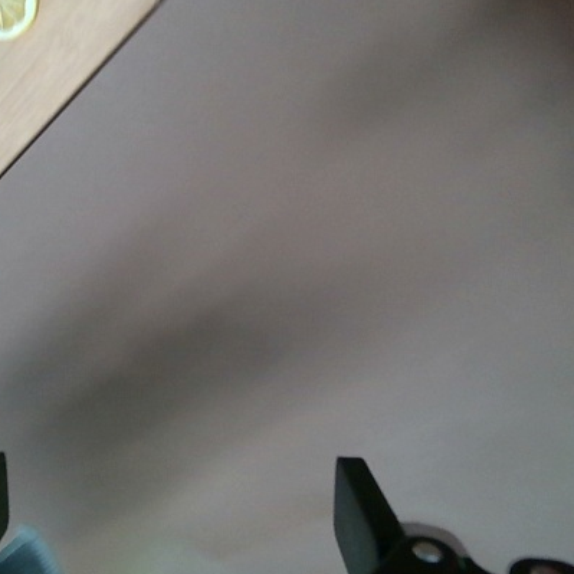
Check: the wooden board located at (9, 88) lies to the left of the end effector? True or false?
True.
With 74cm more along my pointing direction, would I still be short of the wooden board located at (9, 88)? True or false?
False.
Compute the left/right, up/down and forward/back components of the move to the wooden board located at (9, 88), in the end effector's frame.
Left 14.8cm; up 16.6cm; forward 30.0cm.
